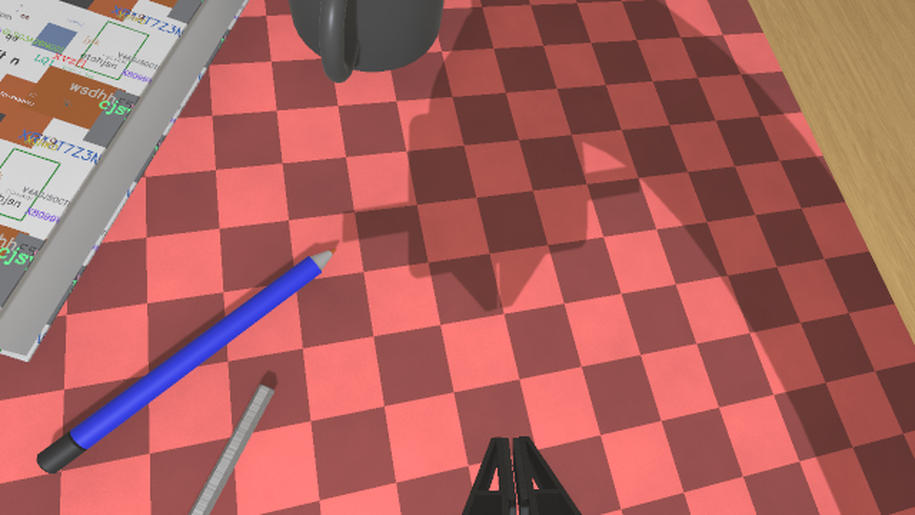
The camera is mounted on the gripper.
Lining up the fingers on the driver bit at (232, 451) means moving them 4.2 inches left and 0.9 inches down.
The end-effector-frame vertical offset from the gripper line to the surface at (574, 129) comes out to 3.9 inches up.
The forward distance from the fingertips along the approach axis to the pen at (179, 365) is 1.6 inches.
Along the tool axis, the driver bit at (232, 451) sits beyond the tool tip by 1.1 inches.
The TCP must translate sideways to align with the surface at (47, 142), by 7.2 inches left.
Your fingertips get to the surface at (299, 339) if you move the hand 3.5 inches left, 0.4 inches up and 2.5 inches forward.
